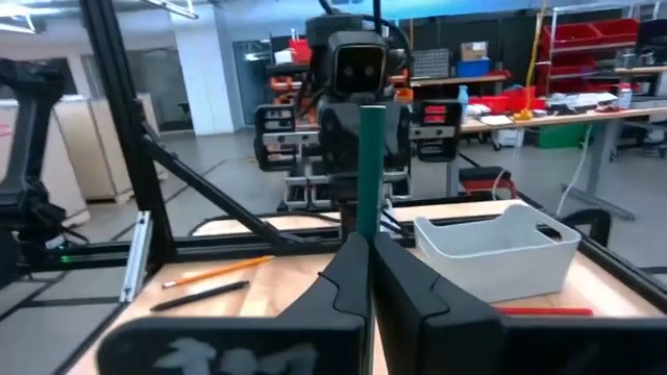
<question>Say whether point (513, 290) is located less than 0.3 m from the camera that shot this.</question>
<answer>No.</answer>
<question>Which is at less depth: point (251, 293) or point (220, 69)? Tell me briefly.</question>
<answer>That would be point (251, 293).</answer>
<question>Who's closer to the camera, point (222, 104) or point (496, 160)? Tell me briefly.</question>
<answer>Point (496, 160) is closer to the camera.</answer>
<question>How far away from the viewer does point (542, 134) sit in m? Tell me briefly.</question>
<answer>It's 3.94 m away.</answer>
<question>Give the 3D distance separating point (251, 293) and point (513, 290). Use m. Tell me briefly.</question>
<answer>Looks like 0.37 m.</answer>
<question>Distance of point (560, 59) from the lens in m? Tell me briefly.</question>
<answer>Roughly 3.92 m from the viewpoint.</answer>
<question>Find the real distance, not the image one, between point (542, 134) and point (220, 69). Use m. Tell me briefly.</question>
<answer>Roughly 4.41 m in a straight line.</answer>
